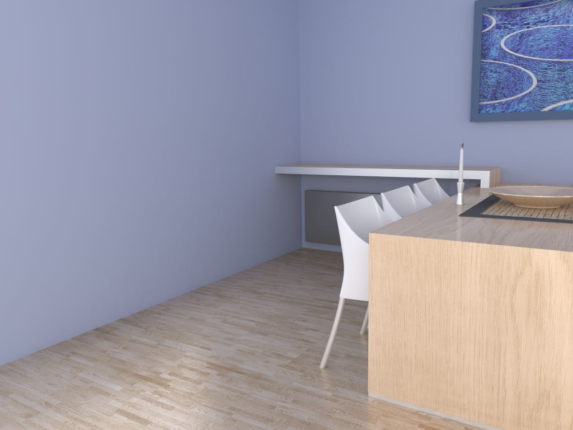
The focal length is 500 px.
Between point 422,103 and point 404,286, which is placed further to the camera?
point 422,103

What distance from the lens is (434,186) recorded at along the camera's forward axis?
359 centimetres

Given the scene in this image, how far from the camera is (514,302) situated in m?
1.77

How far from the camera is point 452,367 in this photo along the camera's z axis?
192cm

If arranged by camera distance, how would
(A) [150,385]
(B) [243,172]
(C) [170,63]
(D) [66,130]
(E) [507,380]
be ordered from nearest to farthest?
(E) [507,380] → (A) [150,385] → (D) [66,130] → (C) [170,63] → (B) [243,172]

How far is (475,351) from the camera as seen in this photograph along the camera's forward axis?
1.87 metres

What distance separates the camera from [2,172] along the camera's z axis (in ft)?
8.01

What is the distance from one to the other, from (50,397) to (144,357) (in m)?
0.49

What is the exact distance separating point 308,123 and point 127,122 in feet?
6.85

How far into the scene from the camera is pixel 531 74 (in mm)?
3630

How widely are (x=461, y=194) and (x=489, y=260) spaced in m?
1.03

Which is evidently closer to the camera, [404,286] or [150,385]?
[404,286]

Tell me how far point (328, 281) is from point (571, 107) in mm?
2144

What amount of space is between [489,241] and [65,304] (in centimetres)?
224

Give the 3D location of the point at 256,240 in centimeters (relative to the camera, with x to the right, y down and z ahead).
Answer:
(-26, 22, 431)

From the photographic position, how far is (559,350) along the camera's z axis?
67.3 inches

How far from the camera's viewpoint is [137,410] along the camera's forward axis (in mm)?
2068

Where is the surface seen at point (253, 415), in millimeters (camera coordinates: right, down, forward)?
(-135, 812, 2010)

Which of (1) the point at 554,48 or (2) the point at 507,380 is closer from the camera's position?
(2) the point at 507,380

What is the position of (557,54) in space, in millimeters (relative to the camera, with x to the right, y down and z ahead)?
(1926, -1139, 3526)

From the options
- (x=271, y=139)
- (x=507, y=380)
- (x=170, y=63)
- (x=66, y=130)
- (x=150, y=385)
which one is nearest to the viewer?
(x=507, y=380)

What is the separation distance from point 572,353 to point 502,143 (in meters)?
2.51

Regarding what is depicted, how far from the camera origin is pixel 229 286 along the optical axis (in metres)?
3.73
